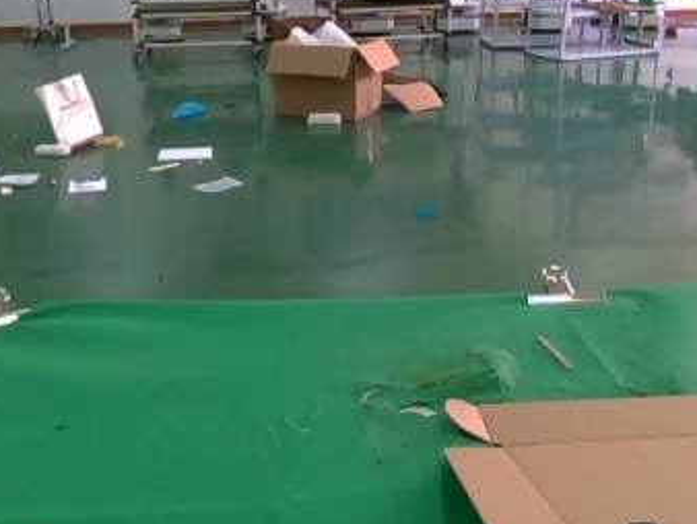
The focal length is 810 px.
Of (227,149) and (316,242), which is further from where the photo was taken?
(227,149)

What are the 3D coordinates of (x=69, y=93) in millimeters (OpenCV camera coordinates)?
(-1325, -797, 3739)

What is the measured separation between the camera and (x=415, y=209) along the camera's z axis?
309.6cm

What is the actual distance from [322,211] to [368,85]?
1355 mm

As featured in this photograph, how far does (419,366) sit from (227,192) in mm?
2625

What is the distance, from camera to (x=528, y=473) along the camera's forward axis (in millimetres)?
550

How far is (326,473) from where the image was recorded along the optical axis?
1.922 feet

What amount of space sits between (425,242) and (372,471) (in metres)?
2.252

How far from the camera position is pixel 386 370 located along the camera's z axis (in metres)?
0.712

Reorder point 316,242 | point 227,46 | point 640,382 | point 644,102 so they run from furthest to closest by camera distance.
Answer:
point 227,46, point 644,102, point 316,242, point 640,382

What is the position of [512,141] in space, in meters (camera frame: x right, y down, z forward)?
(0.779, -0.578, 3.873)

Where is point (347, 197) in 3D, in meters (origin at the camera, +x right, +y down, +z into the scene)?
(-0.006, -0.261, 3.221)

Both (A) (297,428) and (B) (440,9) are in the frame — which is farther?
(B) (440,9)

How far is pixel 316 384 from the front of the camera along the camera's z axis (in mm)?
690

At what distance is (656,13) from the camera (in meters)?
5.764

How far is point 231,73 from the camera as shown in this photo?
17.002ft

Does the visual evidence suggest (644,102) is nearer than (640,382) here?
No

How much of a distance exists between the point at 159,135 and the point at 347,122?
95.6 centimetres

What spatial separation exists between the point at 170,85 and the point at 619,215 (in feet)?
9.686

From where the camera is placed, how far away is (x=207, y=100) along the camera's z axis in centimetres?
457.9

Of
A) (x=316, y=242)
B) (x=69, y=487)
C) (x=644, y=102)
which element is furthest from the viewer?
(x=644, y=102)

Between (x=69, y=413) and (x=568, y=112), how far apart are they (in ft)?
13.436

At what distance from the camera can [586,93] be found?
15.538 feet
